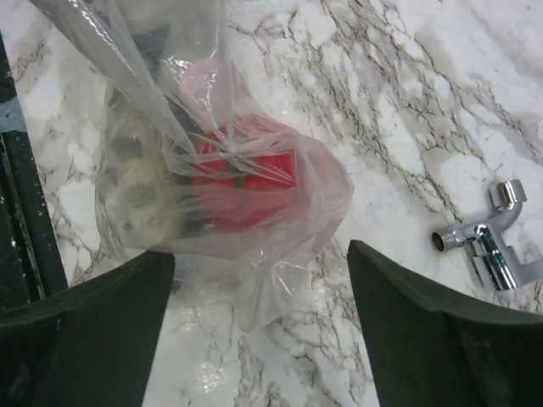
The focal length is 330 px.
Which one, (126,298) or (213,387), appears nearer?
(126,298)

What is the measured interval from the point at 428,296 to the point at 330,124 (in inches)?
8.52

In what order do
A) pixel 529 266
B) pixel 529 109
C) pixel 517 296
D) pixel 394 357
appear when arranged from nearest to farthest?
1. pixel 394 357
2. pixel 529 266
3. pixel 517 296
4. pixel 529 109

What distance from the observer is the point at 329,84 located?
285mm

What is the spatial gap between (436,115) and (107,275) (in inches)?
11.16

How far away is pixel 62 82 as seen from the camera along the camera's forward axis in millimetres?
275

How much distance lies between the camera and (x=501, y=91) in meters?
0.291

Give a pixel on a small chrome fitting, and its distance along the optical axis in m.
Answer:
(484, 233), 0.256 m

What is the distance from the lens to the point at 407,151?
0.921ft

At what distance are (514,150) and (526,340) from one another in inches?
11.90

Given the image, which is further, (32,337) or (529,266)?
(529,266)

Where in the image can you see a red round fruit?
(246, 178)

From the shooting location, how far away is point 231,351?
256 mm

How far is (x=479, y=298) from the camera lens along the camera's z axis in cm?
26.9

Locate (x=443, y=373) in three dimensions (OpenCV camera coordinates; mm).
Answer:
(36, 35, 69)

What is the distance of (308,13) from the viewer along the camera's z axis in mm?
292

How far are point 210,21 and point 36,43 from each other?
148 mm

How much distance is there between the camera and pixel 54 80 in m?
0.275

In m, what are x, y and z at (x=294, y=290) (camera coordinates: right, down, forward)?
(0.016, 0.067, 0.261)
